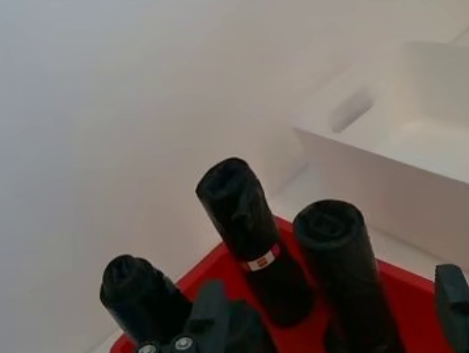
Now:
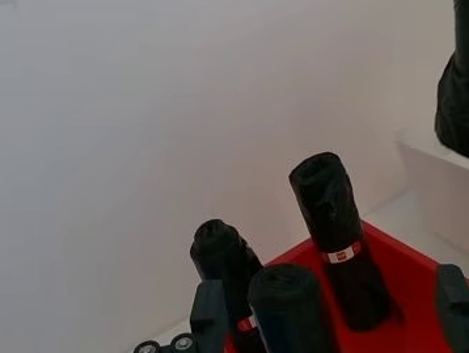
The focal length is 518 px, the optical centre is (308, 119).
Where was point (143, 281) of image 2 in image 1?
[40, 322]
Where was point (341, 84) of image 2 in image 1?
[229, 73]
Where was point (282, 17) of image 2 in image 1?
[157, 9]
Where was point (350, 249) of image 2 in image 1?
[270, 254]
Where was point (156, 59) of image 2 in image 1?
[16, 75]
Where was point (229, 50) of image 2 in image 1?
[103, 53]
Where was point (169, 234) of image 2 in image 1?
[63, 265]
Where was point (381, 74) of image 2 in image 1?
[268, 56]
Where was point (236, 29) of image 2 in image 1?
[107, 29]
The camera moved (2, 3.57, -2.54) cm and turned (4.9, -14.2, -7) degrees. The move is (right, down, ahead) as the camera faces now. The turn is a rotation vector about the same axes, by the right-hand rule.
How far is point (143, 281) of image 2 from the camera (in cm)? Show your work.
Same point in image 1: (40, 322)
Lens distortion: small
Corrected for the turn = (40, 322) rotated by (-4.9, 14.2, 7) degrees = (158, 328)
Shift in y = 328 - 281 = 47 px
Pixels from centre = 328 - 119 = 209 px
Depth = (focal length * move down - pixels from centre * move ahead) / shift = (518 * 3.57 - 209 * (-2.54)) / 47 = (1849.26 - (-530.86)) / 47 = 2380.12 / 47 = 50.6 cm
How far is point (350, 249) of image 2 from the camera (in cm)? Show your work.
Same point in image 1: (270, 254)
Lens distortion: small
Corrected for the turn = (270, 254) rotated by (-4.9, 14.2, 7) degrees = (380, 306)
Shift in y = 306 - 249 = 57 px
Pixels from centre = 306 - 119 = 187 px
Depth = (focal length * move down - pixels from centre * move ahead) / shift = (518 * 3.57 - 187 * (-2.54)) / 57 = (1849.26 - (-474.98)) / 57 = 2324.24 / 57 = 40.8 cm
